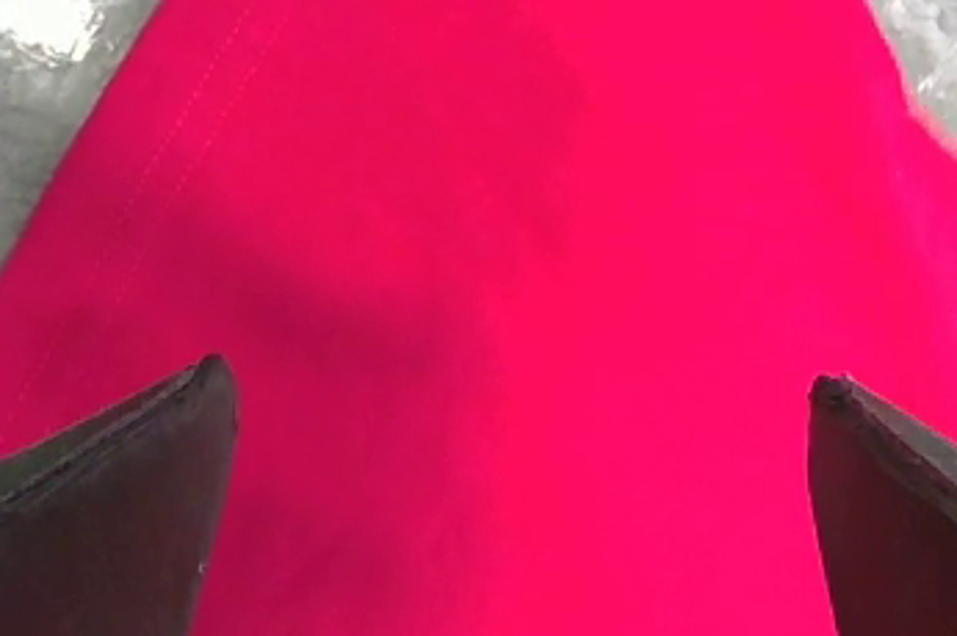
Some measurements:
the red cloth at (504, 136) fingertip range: 4.4 inches
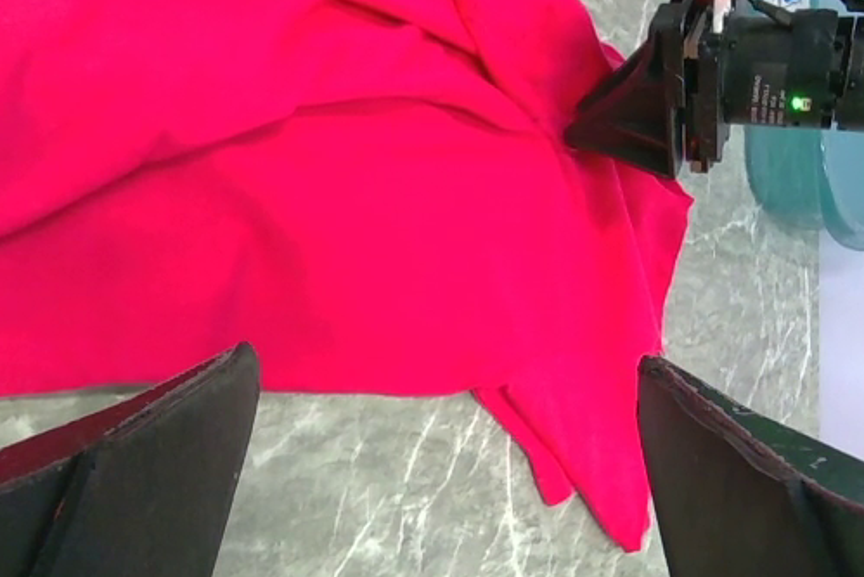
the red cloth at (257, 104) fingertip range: 7.8 inches
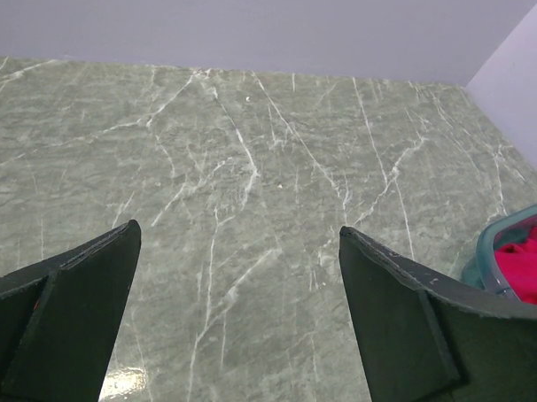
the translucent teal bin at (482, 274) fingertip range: 16.5 inches
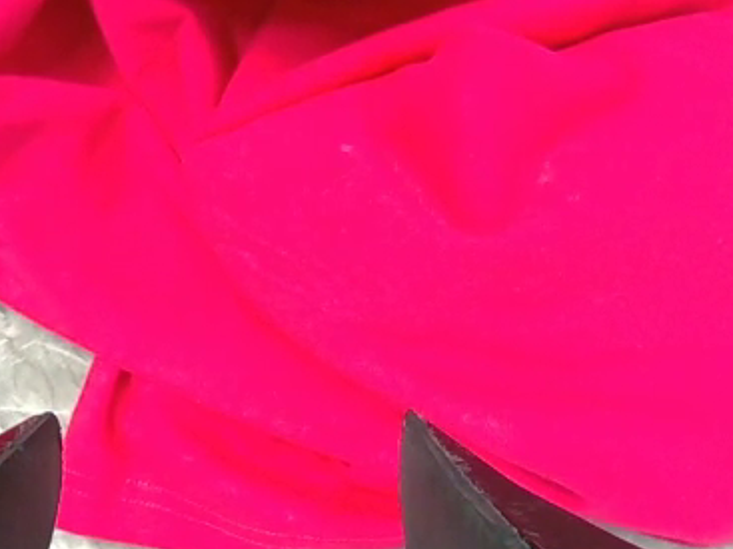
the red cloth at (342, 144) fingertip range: 4.2 inches
